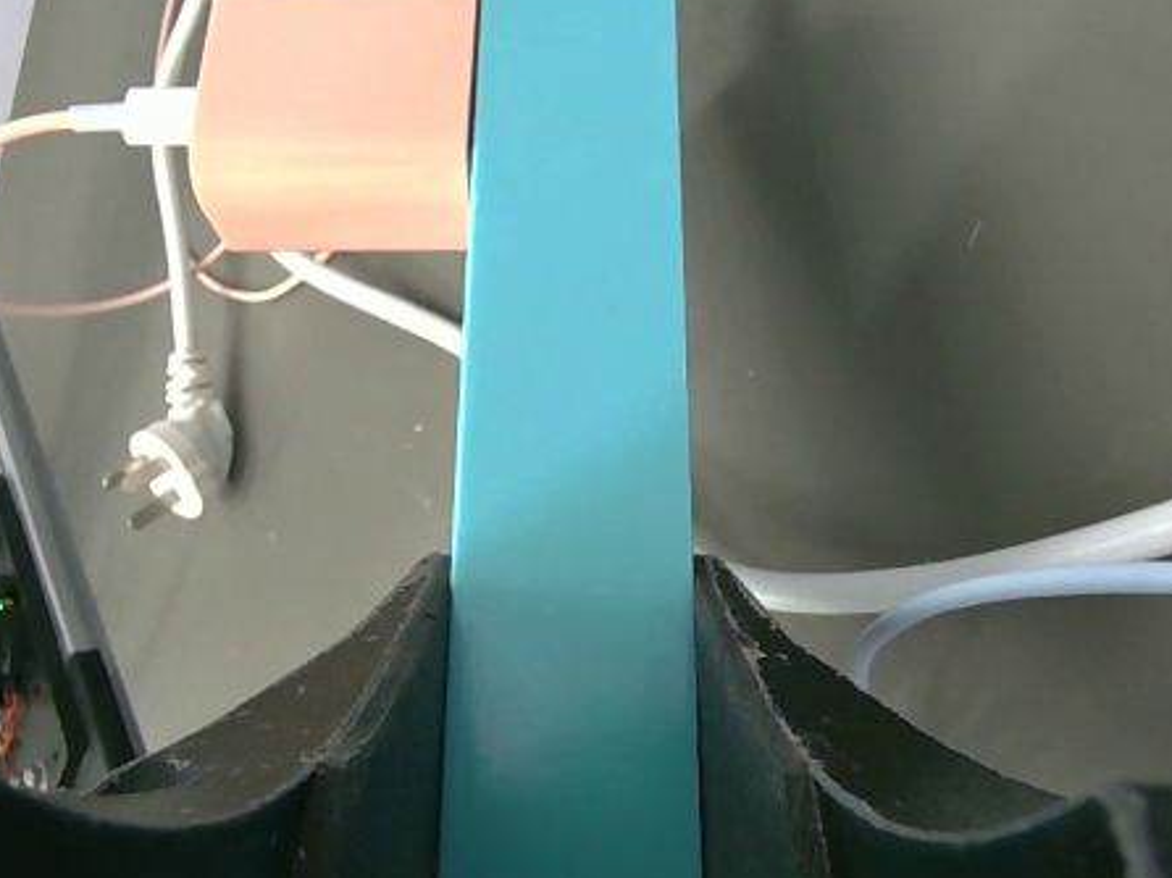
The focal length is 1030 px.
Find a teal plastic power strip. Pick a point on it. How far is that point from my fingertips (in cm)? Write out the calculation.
Where the fingertips would meet: pixel (576, 580), depth: about 14.9 cm
Teal plastic power strip: pixel (568, 863), depth: about 11.3 cm
Ahead = object depth - fingertip depth = 11.3 - 14.9 = -3.6 cm
Right of the fingertips: about 0.0 cm
Down from the fingertips: about 2.7 cm
Total distance = sqrt(ahead^2 + right^2 + down^2) = sqrt((-3.6)^2 + 0.0^2 + 2.7^2) = 4.5 cm
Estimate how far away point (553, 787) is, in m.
0.116
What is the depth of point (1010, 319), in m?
0.163
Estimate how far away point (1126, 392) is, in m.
0.151
